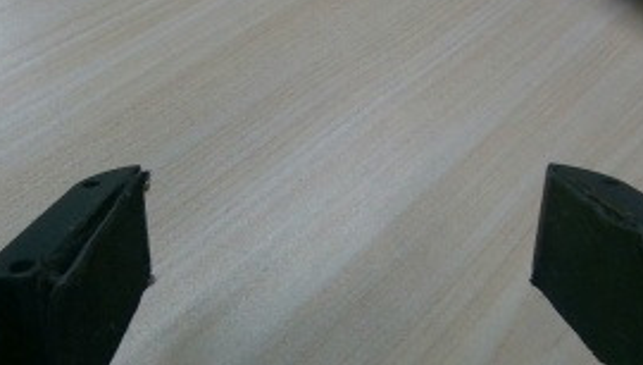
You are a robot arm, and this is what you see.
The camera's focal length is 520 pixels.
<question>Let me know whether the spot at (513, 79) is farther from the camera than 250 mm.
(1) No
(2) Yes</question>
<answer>1</answer>
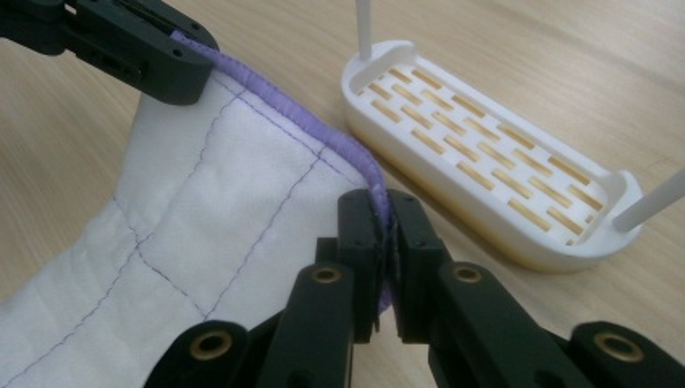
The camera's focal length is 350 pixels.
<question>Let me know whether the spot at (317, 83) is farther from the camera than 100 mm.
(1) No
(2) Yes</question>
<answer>2</answer>
